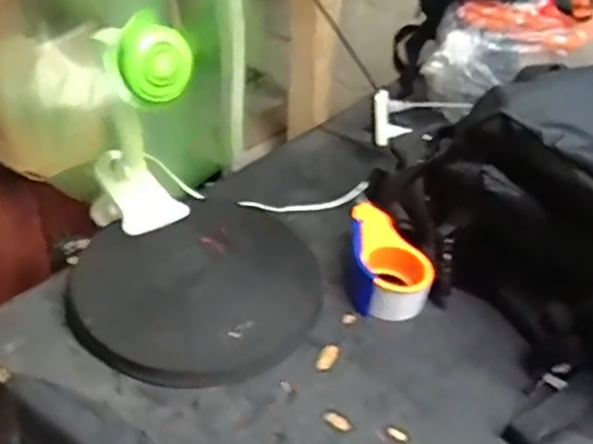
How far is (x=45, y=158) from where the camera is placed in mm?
1181

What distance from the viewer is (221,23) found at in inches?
51.98

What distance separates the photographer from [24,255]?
4.577 ft

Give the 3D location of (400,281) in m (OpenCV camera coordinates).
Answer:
(0.119, 0.069, 0.710)

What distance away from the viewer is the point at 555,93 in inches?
26.34

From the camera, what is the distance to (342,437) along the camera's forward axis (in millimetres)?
566

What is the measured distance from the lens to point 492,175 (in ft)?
2.102

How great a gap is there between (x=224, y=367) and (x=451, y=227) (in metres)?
0.299

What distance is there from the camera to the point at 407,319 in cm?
69.6

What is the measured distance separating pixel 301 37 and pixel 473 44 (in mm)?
369

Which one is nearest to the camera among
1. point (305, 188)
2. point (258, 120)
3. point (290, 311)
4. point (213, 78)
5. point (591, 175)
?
point (591, 175)

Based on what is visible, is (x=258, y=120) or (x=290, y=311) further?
(x=258, y=120)

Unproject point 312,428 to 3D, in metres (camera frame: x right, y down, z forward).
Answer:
(0.015, 0.190, 0.572)

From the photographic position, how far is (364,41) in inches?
67.32

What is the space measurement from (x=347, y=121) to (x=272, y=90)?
2.144 feet

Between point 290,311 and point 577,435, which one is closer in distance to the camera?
point 577,435

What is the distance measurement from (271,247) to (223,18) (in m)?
0.729

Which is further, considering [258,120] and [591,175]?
[258,120]

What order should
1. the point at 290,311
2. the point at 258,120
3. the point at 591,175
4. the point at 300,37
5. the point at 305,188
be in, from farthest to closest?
the point at 258,120
the point at 300,37
the point at 305,188
the point at 290,311
the point at 591,175

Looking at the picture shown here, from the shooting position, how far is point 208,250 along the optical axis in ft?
2.447

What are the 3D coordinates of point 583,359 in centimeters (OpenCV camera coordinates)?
(27.1, 13.0, 58.8)

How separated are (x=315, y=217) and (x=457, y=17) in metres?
0.432

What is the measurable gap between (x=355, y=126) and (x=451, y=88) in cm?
16.7
